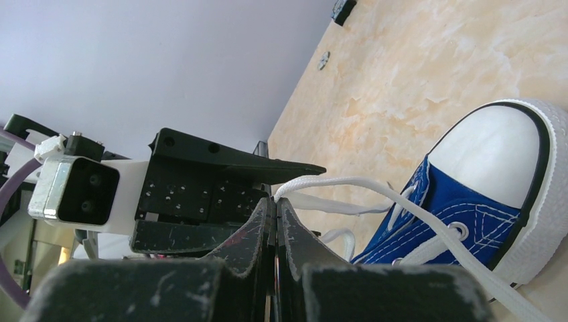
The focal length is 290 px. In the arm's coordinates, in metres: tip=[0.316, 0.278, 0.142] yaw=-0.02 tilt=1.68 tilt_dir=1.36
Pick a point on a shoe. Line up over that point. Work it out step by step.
Shoe: pixel (476, 217)
Spot straight below the gripper: (379, 243)
Error right in the picture ≈ 0.049 m
Error up in the picture ≈ -0.010 m (measured in the arm's xy plane; from this camera angle, the point appears above the landing spot)
Picture right, in the arm's axes = (cos(yaw), sin(yaw)) = (cos(-0.02), sin(-0.02)) = (1.000, -0.020)
Picture up, in the arm's axes = (-sin(yaw), cos(yaw)) = (0.020, 1.000)
Move = error right * picture right + error up * picture up = 0.049 * (1.000, -0.020) + (-0.010) * (0.020, 1.000) = (0.049, -0.011) m
Goal = tip + move = (0.316, 0.278) + (0.049, -0.011) = (0.365, 0.267) m
Distance to move = sqrt(0.049^2 + (-0.011)^2) = 0.050 m
Lined up before the move (within 0.02 m)? 0.050 >= 0.02, so no
